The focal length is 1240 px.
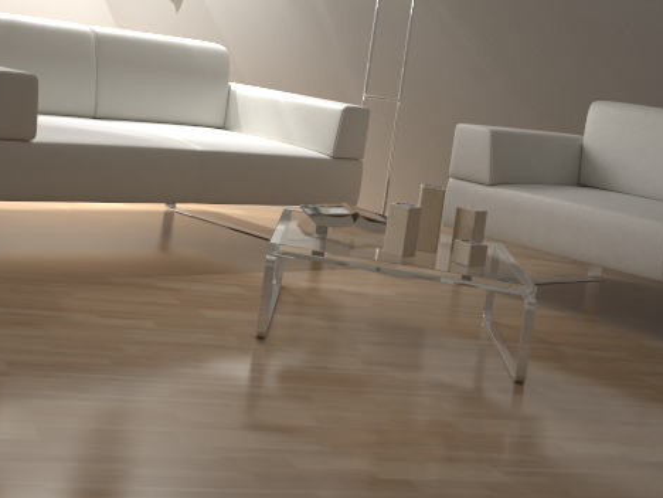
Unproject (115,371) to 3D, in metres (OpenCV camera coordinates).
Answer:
(-0.48, 0.27, 2.83)

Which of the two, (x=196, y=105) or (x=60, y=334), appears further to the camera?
(x=196, y=105)

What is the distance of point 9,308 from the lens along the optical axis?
10.5ft

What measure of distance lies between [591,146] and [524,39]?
1544 mm

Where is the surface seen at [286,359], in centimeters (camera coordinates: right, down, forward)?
(-11, 27, 319)

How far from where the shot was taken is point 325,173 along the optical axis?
4.75 metres

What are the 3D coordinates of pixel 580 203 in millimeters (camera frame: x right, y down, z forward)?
(851, -165, 4412)

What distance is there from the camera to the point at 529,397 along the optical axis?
3233mm

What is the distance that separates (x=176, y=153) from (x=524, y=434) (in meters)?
1.72

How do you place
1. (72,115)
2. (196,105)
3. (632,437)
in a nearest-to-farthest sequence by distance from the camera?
1. (632,437)
2. (72,115)
3. (196,105)

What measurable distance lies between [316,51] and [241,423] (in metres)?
3.61

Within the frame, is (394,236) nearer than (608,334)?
Yes

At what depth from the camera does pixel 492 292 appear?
4108 mm

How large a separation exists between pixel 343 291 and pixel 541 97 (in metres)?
2.74

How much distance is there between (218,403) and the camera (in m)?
2.73

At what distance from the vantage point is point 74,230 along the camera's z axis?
4.49 m

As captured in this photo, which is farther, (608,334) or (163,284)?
(608,334)

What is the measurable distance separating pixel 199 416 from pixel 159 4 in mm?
3377

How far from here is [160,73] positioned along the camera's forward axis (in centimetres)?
485

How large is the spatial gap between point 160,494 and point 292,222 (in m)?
1.70

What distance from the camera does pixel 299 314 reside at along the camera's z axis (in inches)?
147

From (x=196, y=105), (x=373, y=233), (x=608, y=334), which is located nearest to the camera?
(x=373, y=233)

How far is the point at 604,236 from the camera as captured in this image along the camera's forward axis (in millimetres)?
4331
